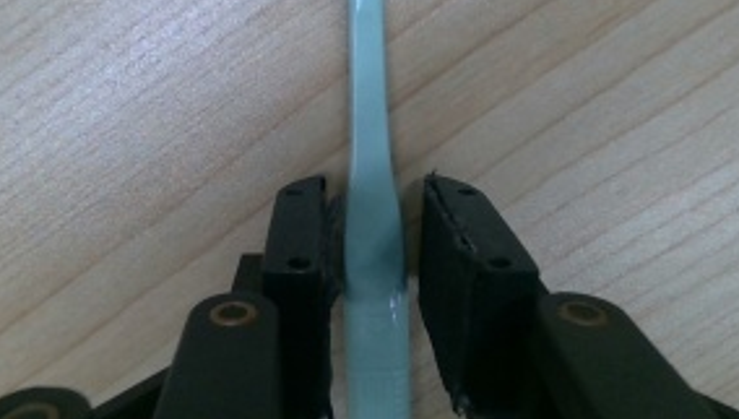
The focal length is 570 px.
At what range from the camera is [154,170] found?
0.345ft

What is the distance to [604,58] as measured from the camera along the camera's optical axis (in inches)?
4.22

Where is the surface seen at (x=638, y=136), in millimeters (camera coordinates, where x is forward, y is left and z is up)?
(112, -51, 14)

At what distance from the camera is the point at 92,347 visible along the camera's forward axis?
0.114 m

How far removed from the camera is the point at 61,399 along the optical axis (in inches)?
2.31

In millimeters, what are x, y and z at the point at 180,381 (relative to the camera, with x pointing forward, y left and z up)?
(59, 20, -18)

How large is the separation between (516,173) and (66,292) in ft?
0.305

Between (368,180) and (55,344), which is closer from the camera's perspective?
(368,180)

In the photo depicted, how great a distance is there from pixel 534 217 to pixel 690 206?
31 mm

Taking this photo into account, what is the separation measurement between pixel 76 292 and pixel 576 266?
3.98 inches

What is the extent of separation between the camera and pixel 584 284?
0.119 m

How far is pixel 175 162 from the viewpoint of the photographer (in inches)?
4.14

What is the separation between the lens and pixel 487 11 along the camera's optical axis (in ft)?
0.339

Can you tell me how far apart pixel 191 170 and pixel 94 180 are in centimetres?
1.9

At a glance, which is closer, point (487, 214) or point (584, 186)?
point (487, 214)

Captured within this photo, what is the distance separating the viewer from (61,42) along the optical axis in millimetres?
97

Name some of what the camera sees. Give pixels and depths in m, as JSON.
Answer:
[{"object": "pale green toothbrush", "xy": [365, 141], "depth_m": 0.100}]
